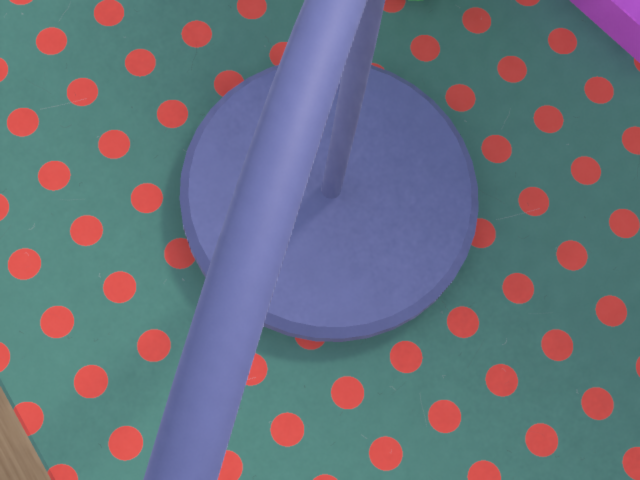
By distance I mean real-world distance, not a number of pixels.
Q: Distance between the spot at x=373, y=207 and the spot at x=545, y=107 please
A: 130 mm.
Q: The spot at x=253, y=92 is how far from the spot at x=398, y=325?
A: 155 mm.
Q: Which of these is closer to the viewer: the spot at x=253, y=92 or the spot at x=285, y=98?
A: The spot at x=285, y=98.
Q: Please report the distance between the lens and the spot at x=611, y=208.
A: 633 mm.
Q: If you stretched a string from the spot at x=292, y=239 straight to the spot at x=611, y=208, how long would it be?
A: 188 mm.
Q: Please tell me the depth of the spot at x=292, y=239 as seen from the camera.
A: 594 mm.
